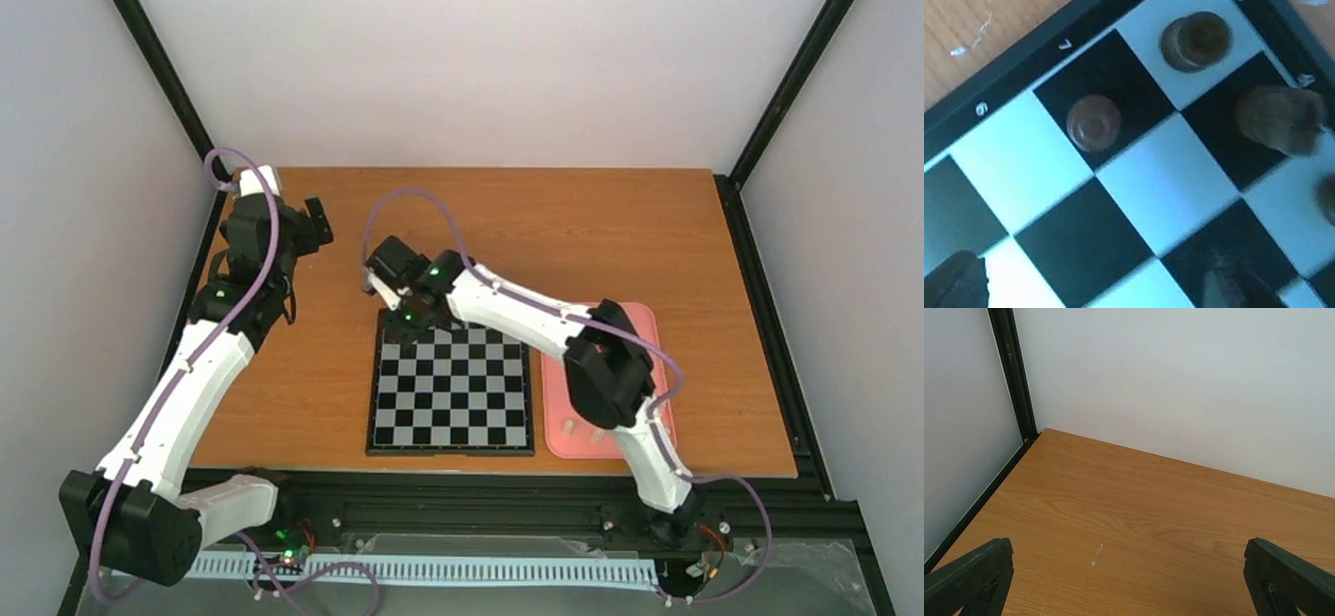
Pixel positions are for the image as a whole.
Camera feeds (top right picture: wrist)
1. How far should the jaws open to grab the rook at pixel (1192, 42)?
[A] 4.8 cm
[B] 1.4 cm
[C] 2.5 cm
B
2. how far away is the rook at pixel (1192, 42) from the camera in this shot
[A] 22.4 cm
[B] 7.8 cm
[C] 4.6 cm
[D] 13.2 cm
D
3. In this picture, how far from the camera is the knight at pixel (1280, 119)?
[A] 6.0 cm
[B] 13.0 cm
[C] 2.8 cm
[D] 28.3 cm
B
